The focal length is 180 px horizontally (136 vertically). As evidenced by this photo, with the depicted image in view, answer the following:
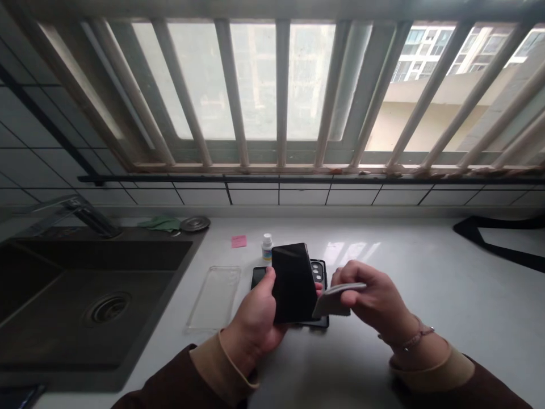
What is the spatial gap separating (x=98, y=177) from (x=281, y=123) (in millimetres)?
526

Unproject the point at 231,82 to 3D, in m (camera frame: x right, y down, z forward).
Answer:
(-0.083, -0.325, 0.372)

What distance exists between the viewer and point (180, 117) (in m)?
5.543

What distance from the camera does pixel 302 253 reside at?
0.341m

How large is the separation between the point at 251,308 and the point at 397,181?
537mm

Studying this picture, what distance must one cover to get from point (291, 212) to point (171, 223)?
0.363m

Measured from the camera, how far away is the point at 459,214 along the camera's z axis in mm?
562

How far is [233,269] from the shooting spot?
425 millimetres

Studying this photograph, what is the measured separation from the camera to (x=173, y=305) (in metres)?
0.355

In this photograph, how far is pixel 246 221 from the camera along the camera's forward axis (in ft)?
1.957

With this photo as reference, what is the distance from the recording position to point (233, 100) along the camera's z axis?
0.391m

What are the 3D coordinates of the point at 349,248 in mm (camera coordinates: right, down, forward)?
(215, 164, 493)

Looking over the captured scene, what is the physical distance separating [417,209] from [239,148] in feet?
1.936

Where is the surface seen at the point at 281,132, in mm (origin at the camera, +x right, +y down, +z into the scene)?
(23, -225, 430)

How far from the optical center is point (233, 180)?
1.698 feet

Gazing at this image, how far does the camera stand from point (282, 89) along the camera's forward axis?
0.368 meters

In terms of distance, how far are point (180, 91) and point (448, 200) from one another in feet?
2.713

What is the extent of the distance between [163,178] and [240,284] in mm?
418
